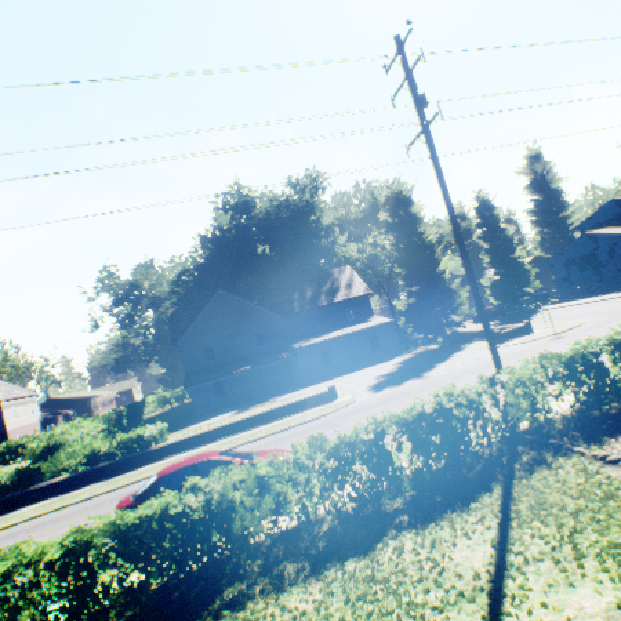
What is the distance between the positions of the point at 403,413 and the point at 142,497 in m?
7.25

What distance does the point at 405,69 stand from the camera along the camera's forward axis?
42.2ft

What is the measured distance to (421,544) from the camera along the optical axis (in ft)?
25.0

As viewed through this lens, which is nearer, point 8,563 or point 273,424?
point 8,563

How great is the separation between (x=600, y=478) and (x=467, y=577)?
3418 mm

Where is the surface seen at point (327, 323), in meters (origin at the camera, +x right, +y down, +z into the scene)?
(2.04, 1.37, 47.32)

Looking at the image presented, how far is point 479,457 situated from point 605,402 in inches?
176

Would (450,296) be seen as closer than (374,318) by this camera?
Yes

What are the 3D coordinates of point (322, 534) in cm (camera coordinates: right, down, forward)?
(29, 461, 927)

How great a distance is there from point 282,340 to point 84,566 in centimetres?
3770

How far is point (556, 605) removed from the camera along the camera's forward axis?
17.4 feet

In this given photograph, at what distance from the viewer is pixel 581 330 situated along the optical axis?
24520 mm

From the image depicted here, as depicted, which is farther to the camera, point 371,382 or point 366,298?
point 366,298

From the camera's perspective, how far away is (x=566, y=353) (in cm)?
1145

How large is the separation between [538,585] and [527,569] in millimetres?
395

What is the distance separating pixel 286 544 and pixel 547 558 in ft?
17.1

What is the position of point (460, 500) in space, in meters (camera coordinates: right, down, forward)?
(3.04, 3.81, 8.75)

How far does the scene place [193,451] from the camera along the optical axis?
2343cm

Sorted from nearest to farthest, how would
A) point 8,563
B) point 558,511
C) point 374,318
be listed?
point 558,511, point 8,563, point 374,318

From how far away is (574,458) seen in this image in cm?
879

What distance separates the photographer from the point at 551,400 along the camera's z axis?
1298cm

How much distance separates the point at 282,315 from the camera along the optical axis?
46012mm

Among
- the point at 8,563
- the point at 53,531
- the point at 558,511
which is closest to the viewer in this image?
the point at 558,511
